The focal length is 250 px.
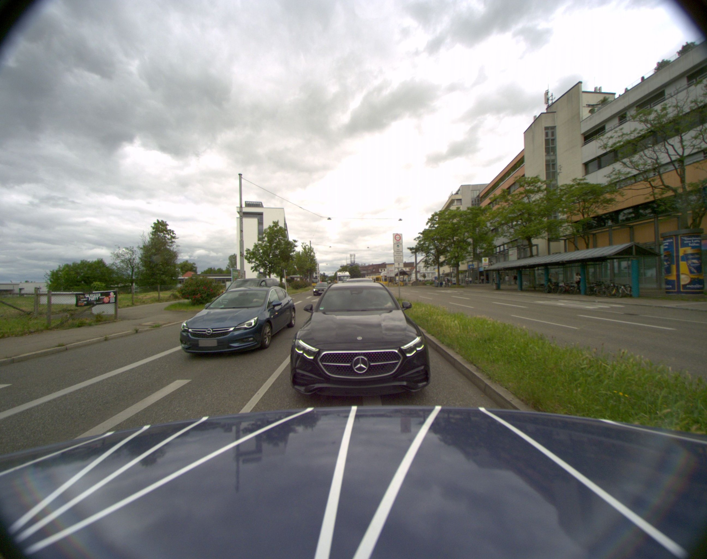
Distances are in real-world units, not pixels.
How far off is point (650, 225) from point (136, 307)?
43.2 m

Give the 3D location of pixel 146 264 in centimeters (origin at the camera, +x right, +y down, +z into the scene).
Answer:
(-3953, -347, 4714)

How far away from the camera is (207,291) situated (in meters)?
15.5

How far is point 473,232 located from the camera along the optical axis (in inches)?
1400

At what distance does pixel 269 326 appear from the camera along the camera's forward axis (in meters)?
6.18

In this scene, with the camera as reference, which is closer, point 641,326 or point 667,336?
point 667,336

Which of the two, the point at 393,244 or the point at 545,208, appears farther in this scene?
the point at 545,208

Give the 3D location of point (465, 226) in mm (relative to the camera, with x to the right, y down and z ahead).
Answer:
(16170, -8122, 36311)

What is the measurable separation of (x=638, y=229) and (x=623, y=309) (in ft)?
58.5

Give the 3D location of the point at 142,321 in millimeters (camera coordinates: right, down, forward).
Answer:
(-9597, 1790, 11203)

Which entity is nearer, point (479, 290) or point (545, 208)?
point (545, 208)

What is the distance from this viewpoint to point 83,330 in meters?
8.85

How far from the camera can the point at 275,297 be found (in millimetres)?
7342

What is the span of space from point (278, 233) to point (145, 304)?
1416 cm

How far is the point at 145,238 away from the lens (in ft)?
155

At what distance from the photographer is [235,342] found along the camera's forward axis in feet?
16.4

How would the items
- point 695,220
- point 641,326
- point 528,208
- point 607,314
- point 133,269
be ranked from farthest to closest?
point 133,269, point 528,208, point 695,220, point 607,314, point 641,326

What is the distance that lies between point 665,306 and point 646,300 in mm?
3458

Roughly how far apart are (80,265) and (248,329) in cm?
5051

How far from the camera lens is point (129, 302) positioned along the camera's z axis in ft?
58.0

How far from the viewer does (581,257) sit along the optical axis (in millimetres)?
18847

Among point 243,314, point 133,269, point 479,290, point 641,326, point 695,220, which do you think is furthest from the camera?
point 133,269

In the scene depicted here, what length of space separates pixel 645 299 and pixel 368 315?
21736 mm
